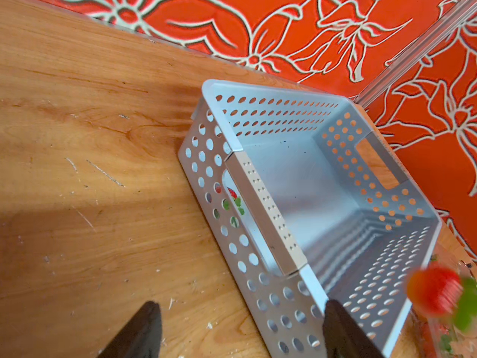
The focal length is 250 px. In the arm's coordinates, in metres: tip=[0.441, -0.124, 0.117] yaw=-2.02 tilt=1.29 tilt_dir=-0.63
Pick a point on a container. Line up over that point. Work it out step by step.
Container: at (324, 222)
Going straight down, the gripper lands at: (158, 357)
Offset right in the picture ≈ 0.180 m
Offset up in the picture ≈ 0.147 m
Picture right, in the arm's axes = (cos(yaw), sin(yaw)) = (cos(-2.02), sin(-2.02)) = (-0.434, -0.901)
Picture up, in the arm's axes = (-sin(yaw), cos(yaw)) = (0.901, -0.434)
Move = offset right × picture right + offset up × picture up = 0.180 × (-0.434, -0.901) + 0.147 × (0.901, -0.434) = (0.054, -0.226) m
Target = tip + move = (0.441, -0.124) + (0.054, -0.226) = (0.495, -0.350) m
Length of the move = √(0.054² + (-0.226)²) = 0.232 m
Already lined up (within 0.02 m)? 0.232 ≥ 0.02, so no
